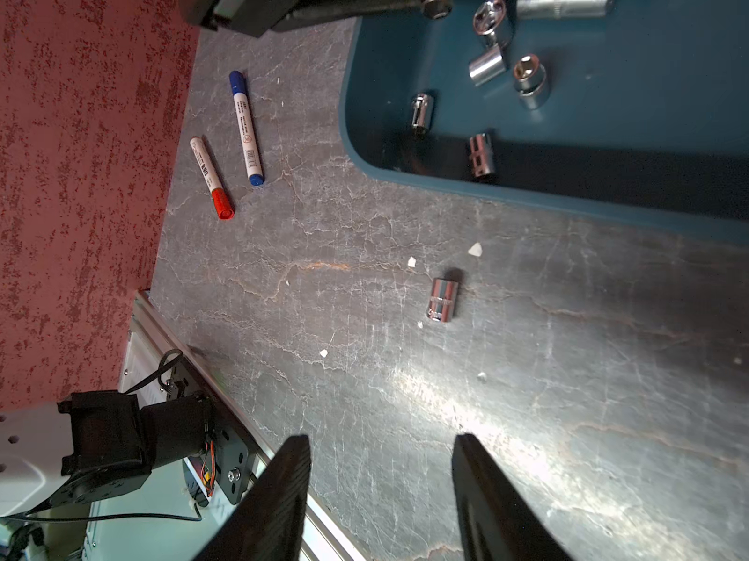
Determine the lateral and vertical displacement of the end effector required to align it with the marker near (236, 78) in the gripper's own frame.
16.9 cm left and 11.6 cm up

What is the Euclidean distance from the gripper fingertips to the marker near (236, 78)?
about 42.5 cm

